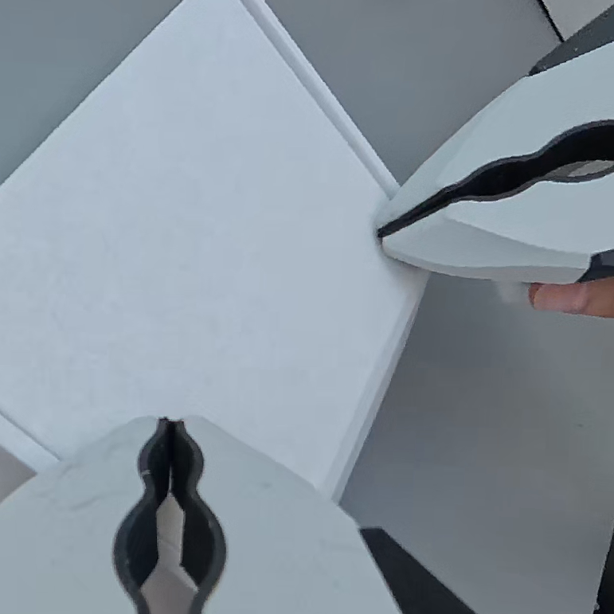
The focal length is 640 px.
Tell me if point (525, 538) is farther away than point (70, 544).
yes

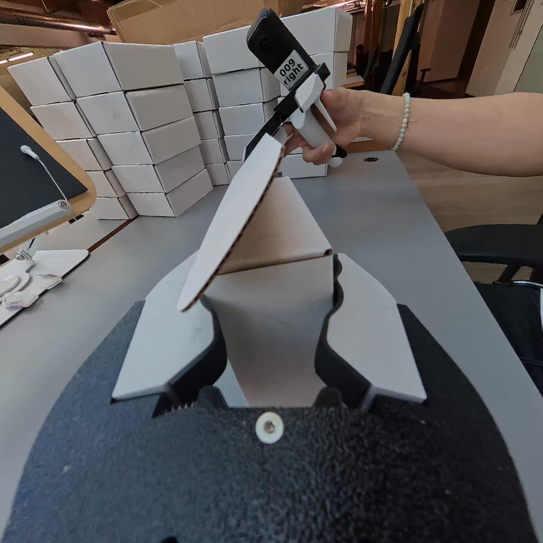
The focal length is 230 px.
Tell me if point (514, 361) is farther away than point (431, 164).
no

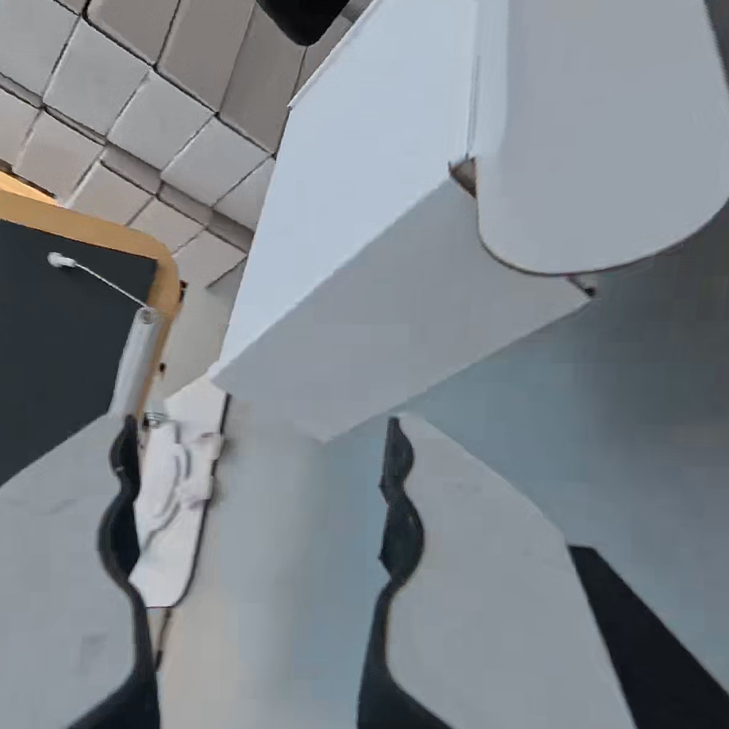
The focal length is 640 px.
Tell me if point (677, 58) is farther away than point (224, 0).
no

